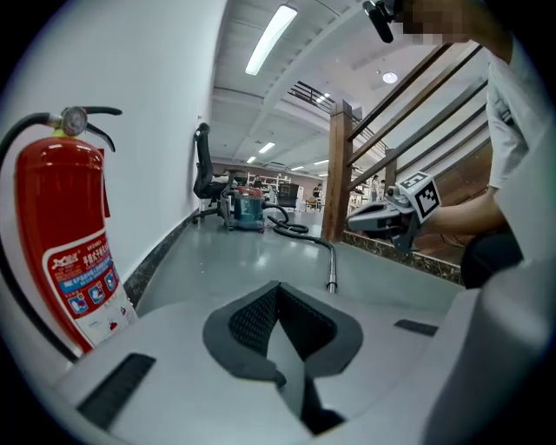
which farther point (317, 134) or point (388, 267)	point (317, 134)
estimated depth of point (281, 143)	4.82 m
which nearer point (307, 189) or point (334, 252)	point (334, 252)
depth at point (224, 262)	0.65 m
point (281, 158) depth value	5.90 m
